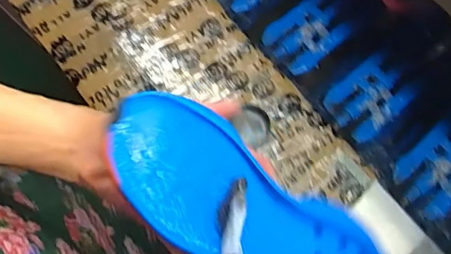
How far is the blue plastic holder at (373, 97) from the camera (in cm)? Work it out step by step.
Opposite edges: (336, 128), (408, 60)
True span: about 15.3 cm
Span in pixels = sqrt((408 - 336)^2 + (128 - 60)^2) = 99 px
Focal length: about 460 px
Depth = focal length * true span / span in pixels = 460 * 15.3 / 99 = 71.1 cm
